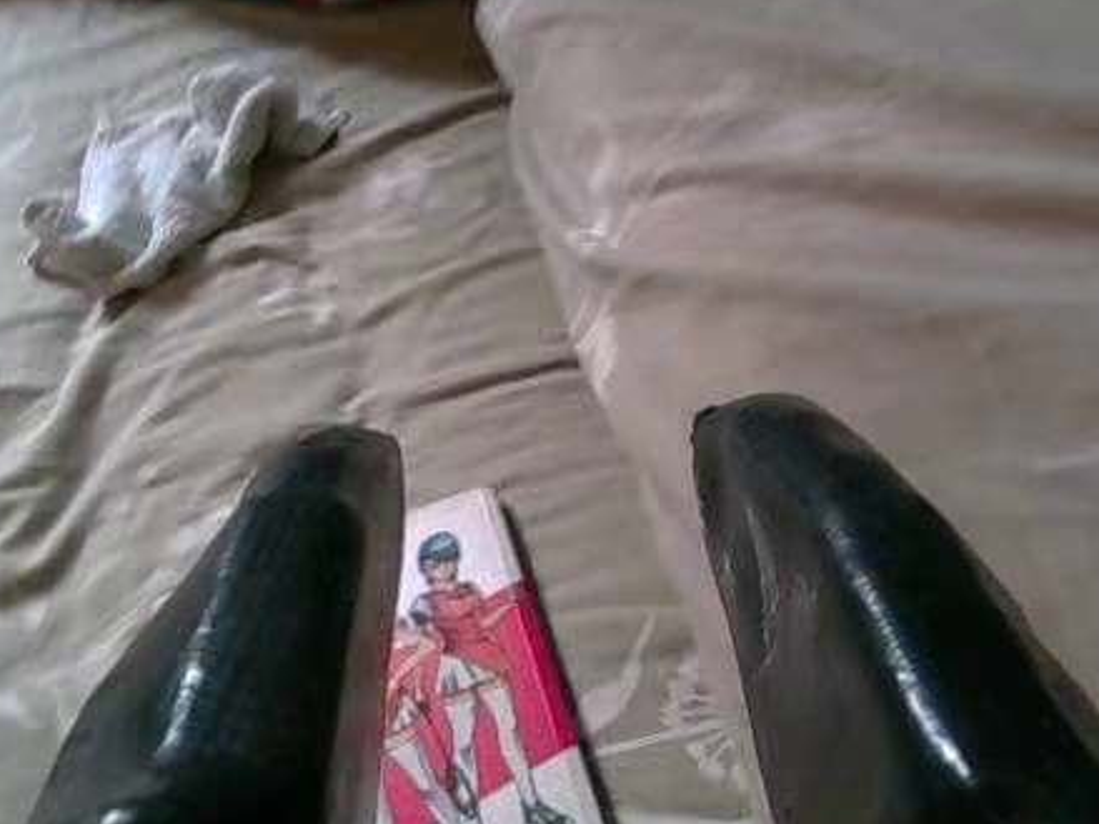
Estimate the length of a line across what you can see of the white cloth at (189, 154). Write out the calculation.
Actual size ≈ 18.2 cm
Edge pixels: (41, 275), (284, 78)
Apparent size = √((284 - 41)² + (275 - 78)²) = 313 px
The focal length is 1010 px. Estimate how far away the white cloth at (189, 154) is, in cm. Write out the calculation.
Distance from the camera = focal length · actual size / apparent size = 1010 · 18.2 / 313 = 58.7 cm
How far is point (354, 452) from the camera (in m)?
0.084
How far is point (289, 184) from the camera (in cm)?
58.5
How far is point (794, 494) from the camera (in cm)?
7.6
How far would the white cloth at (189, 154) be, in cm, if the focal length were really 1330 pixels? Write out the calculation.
Distance from the camera = focal length · actual size / apparent size = 1330 · 18.2 / 313 = 77.3 cm
